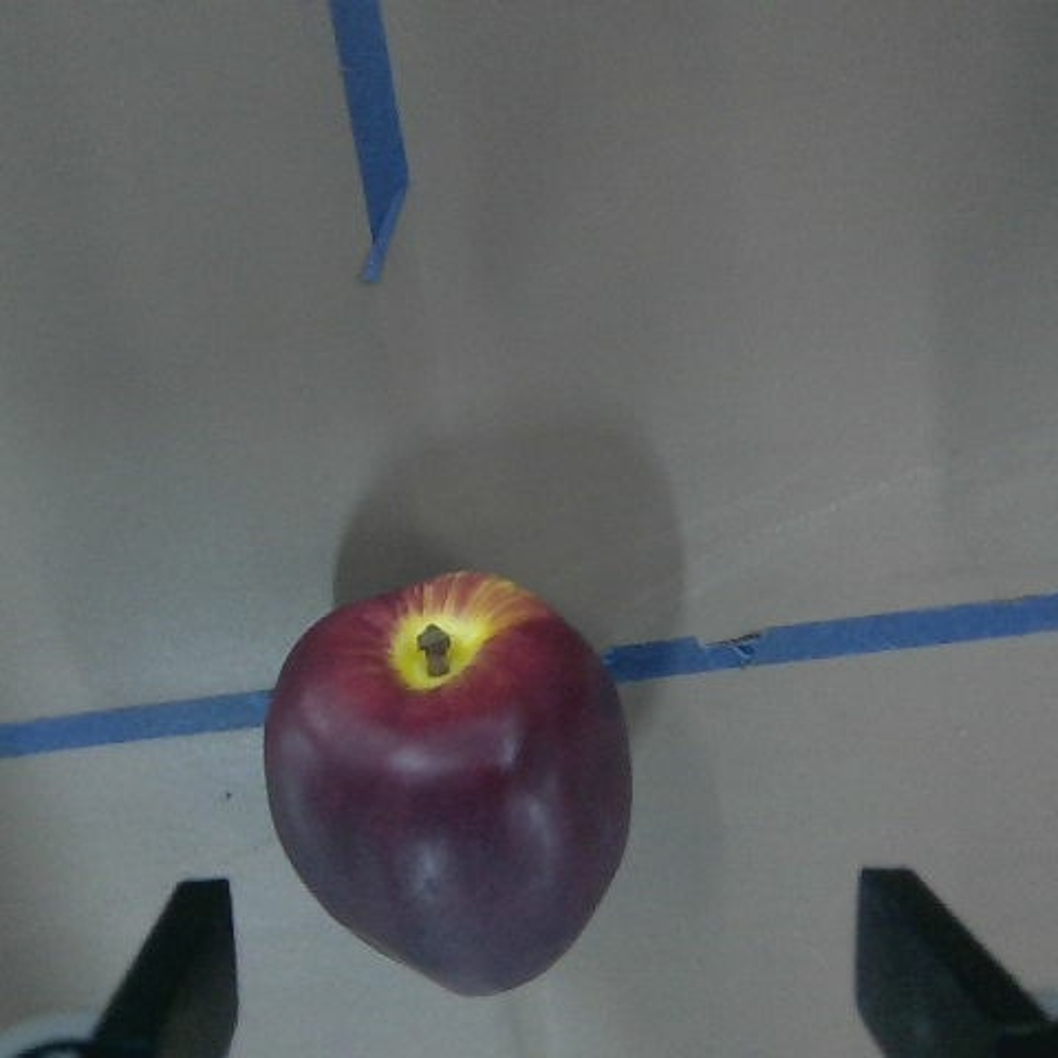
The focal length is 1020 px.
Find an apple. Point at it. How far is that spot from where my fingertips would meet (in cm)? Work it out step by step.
Where the fingertips would meet: at (539, 901), depth ≈ 16.0 cm
Apple: at (446, 743), depth ≈ 18.8 cm
Ahead = object depth - fingertip depth = 18.8 - 16.0 = 2.8 cm
Right of the fingertips ≈ -1.5 cm
Down from the fingertips ≈ -1.9 cm
Straight-line distance = √(ahead² + right² + down²) = √(2.8² + (-1.5)² + (-1.9)²) = 3.7 cm
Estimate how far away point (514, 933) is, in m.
0.195
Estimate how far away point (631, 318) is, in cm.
21.6
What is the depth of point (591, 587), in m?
0.239
